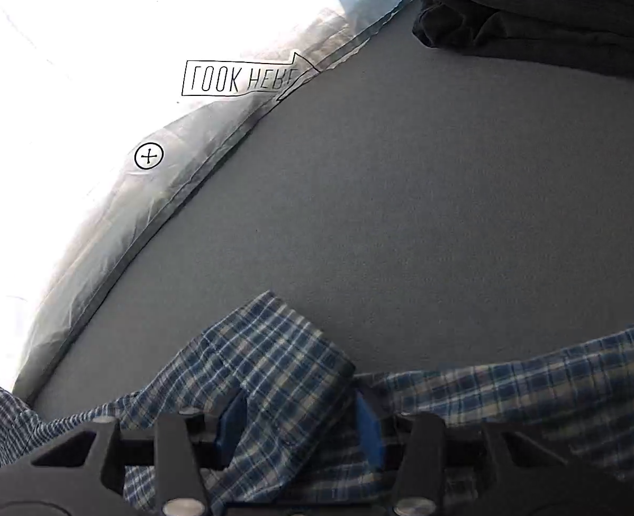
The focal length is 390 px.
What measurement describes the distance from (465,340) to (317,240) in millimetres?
111

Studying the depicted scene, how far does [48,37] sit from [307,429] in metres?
0.340

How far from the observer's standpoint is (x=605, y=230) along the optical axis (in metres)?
0.147

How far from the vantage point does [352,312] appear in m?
0.195

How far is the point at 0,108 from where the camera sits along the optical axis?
0.226 m

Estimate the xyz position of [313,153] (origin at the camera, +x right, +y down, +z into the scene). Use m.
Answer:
(-0.002, -0.078, 0.289)

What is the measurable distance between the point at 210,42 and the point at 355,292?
0.918ft

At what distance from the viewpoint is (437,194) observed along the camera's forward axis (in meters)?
0.209

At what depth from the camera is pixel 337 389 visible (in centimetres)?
13.5

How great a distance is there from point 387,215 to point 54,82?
288 mm

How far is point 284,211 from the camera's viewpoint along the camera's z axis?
267 millimetres

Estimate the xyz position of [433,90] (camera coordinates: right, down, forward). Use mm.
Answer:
(85, -124, 262)

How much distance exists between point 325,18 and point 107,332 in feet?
1.216

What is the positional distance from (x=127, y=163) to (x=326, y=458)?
1.051 ft

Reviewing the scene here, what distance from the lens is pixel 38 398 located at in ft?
1.069

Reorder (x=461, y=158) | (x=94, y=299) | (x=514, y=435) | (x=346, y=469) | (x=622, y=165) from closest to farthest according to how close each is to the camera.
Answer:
1. (x=514, y=435)
2. (x=346, y=469)
3. (x=622, y=165)
4. (x=461, y=158)
5. (x=94, y=299)

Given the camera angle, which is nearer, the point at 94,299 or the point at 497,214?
the point at 497,214

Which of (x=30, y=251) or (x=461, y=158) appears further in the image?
(x=30, y=251)

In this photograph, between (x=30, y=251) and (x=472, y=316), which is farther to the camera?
(x=30, y=251)

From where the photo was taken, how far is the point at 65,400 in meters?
0.294

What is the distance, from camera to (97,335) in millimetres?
319

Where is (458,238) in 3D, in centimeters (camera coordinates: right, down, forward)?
(7.0, -1.0, 18.6)

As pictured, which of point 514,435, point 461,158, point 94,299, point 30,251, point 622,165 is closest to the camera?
point 514,435
